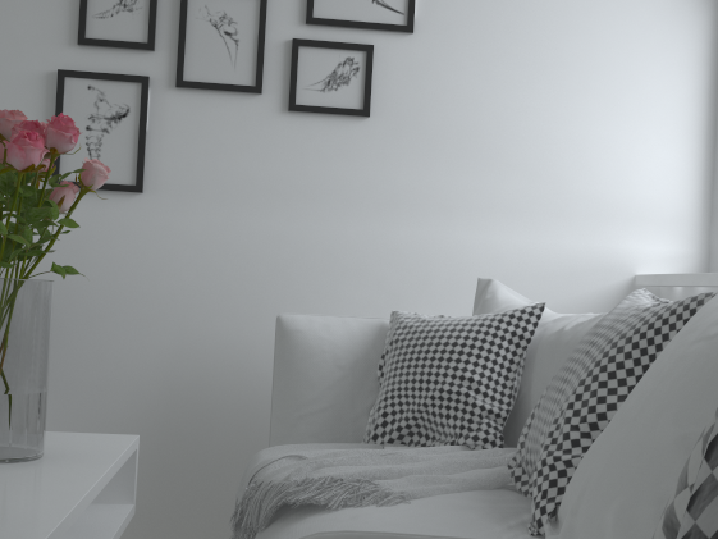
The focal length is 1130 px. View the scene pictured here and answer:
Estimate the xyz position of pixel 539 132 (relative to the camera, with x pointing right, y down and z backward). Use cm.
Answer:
(50, -38, -310)

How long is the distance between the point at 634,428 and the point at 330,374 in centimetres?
127

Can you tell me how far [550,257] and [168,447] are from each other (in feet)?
3.77

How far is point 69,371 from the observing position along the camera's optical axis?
3004 mm

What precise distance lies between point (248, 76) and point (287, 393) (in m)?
0.87

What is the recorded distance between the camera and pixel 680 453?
4.66ft

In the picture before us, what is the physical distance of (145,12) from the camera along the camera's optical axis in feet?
9.91

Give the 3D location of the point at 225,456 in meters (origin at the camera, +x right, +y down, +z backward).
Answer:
(-0.35, 0.50, -3.03)

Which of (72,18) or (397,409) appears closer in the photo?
(397,409)

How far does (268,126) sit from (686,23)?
1.20 metres

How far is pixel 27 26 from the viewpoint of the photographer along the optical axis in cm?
301

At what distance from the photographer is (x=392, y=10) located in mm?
3068

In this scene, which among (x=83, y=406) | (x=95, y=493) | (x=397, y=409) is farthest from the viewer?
(x=83, y=406)

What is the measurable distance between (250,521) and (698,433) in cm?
103

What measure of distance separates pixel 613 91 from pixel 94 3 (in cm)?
142

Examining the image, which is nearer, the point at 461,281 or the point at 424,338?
the point at 424,338

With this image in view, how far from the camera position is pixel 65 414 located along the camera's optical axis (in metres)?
3.00

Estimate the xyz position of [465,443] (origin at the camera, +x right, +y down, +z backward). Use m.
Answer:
(0.23, 0.37, -2.43)

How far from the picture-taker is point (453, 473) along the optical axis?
2199 mm

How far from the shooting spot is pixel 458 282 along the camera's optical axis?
3.08 m

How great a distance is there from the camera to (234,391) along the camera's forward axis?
119 inches

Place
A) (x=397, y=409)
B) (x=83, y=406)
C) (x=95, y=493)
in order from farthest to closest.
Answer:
(x=83, y=406) > (x=397, y=409) > (x=95, y=493)
